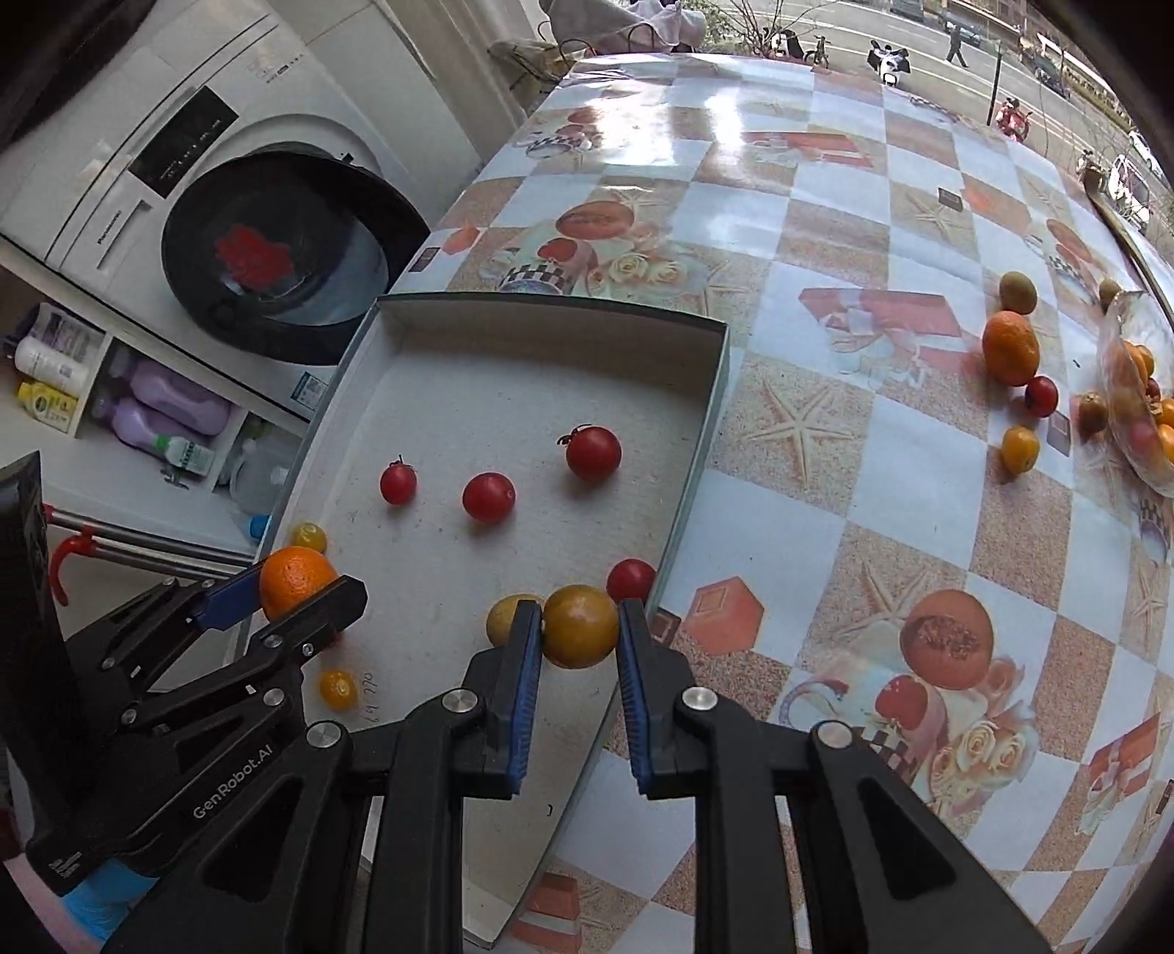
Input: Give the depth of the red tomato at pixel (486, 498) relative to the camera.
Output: About 18.9 cm.
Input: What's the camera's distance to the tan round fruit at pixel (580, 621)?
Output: About 10.4 cm.
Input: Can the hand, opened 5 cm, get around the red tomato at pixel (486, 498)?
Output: Yes.
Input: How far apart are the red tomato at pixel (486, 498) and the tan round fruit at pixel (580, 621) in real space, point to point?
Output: About 9.8 cm.
